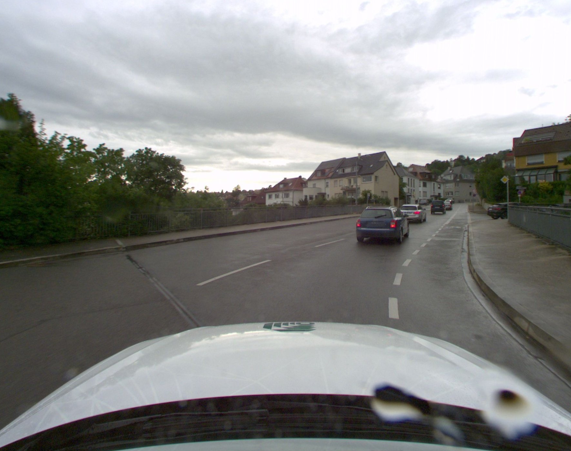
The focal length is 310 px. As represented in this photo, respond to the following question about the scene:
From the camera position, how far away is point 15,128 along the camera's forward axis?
990 centimetres

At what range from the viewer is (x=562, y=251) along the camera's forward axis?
8731 mm

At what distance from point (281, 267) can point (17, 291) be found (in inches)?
199

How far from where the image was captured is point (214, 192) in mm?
20337

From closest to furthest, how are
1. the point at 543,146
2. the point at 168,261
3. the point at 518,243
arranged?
the point at 168,261 < the point at 518,243 < the point at 543,146

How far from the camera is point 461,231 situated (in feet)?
55.2

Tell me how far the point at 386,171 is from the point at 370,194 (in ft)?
33.7

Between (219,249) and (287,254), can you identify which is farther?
(219,249)

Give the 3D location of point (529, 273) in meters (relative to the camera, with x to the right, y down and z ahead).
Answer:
(4.74, 0.91, 6.22)

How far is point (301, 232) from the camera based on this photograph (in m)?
17.5

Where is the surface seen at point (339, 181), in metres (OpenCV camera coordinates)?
(12.26, -9.99, 70.63)

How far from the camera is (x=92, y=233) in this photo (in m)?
15.1

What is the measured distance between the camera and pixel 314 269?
298 inches

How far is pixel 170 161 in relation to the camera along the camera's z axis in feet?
119

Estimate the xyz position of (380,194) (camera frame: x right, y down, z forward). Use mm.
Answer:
(18741, -6228, 62169)

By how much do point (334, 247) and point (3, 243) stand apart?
1106 centimetres

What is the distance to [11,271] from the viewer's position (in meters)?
7.21

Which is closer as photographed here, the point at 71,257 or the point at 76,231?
the point at 71,257

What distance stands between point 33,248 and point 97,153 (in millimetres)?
11351

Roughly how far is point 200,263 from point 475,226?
1668cm

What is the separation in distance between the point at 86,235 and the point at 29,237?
3557 mm

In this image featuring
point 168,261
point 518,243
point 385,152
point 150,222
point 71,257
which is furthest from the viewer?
point 385,152

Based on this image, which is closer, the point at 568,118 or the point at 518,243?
the point at 518,243
